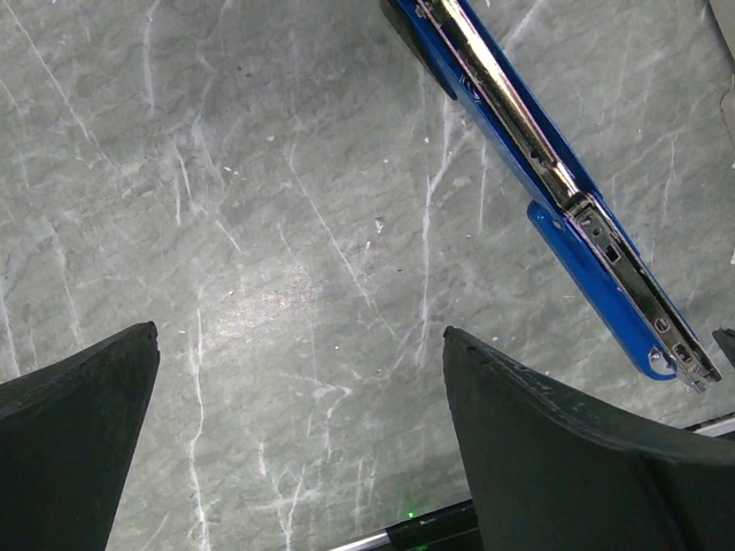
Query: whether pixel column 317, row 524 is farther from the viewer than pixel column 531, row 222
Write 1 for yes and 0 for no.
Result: 1
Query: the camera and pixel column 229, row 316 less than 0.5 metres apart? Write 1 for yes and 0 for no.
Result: 1
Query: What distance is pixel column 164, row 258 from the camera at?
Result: 0.257 metres
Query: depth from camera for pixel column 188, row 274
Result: 0.262 metres
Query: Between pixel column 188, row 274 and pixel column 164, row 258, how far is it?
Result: 0.015 metres
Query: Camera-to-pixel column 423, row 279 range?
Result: 0.284 metres
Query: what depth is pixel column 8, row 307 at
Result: 0.253 metres
